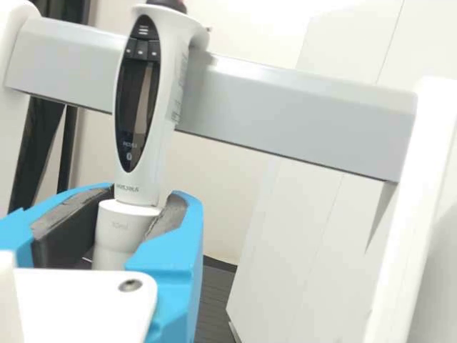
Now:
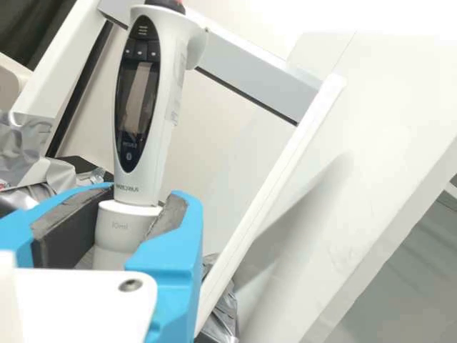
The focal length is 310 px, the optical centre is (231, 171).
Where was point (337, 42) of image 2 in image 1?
[376, 18]
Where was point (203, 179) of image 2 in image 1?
[229, 216]
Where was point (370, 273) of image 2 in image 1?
out of view
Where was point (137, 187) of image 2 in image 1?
moved
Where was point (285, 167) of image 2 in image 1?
[403, 278]
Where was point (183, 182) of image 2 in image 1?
[207, 225]
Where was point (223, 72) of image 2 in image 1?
[233, 130]
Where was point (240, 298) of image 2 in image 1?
out of view
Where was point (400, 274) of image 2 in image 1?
out of view
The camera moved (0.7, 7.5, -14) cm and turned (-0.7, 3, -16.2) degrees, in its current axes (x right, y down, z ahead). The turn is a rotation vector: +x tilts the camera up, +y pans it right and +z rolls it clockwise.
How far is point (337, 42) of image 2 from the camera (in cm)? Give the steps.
Same point in image 1: (376, 18)
Lens distortion: small
Corrected for the turn = (376, 18) rotated by (0.7, -3, 16.2) degrees = (394, 61)
Parallax in x = 394 − 337 = 57 px
Pixels from centre = 394 − 231 = 163 px
Depth = (focal length × move right − pixels from centre × move ahead) ÷ parallax = (310 × 0.7 − 163 × (-14)) ÷ 57 = (217 − (-2282)) ÷ 57 = 2499 ÷ 57 = 43.8 cm
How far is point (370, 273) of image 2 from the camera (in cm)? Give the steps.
Same point in image 1: out of view, so can't triangulate
Estimated depth ≈ 29.1 cm
